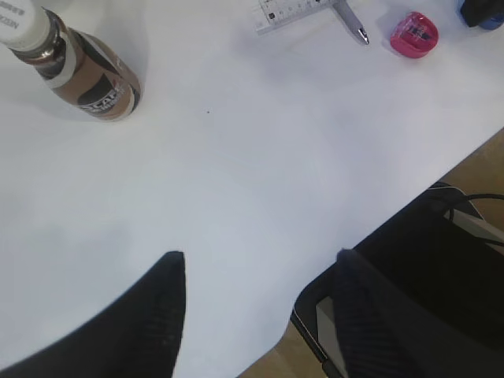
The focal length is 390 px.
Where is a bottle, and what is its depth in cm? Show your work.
Pixel: (83, 71)
Opposite edges: (49, 86), (80, 32)
Size in the image = sqrt((80 - 49)^2 + (86 - 32)^2) = 62 px
Physical size ≈ 4.7 cm
Distance = focal length * physical size / size in the image = 390 * 4.7 / 62 = 29.6 cm
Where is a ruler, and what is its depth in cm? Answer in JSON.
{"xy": [272, 15], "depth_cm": 39.7}
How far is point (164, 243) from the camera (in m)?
0.38
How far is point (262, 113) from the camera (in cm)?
38.9
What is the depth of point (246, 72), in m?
0.39
